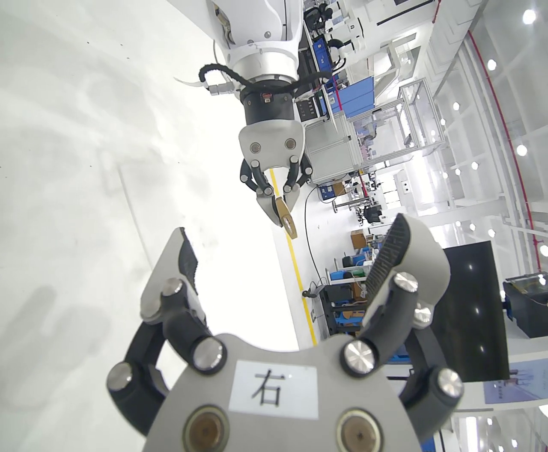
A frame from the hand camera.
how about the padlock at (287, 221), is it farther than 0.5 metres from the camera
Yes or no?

No.

